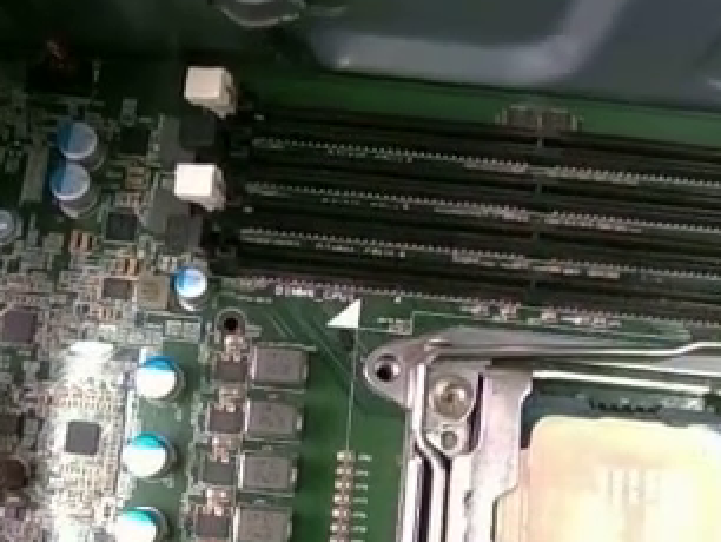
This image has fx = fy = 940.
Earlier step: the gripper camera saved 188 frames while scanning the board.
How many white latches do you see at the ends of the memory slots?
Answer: Two white latches.
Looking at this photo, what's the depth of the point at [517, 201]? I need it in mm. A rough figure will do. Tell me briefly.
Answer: Somewhere near 196 millimeters.
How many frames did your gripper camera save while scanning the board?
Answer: My gripper camera saved 188 frames during the scan.
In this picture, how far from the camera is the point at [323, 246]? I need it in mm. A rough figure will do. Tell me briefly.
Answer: I'd estimate 192 millimeters.
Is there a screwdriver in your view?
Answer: No, there isn't.
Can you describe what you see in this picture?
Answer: I see a close-up of a green computer circuit board with long black memory slots, blue-and-silver capacitors and part of a processor in a metal socket frame.
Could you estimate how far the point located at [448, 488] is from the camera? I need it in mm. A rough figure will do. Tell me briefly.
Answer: Estimated at 177 millimeters.
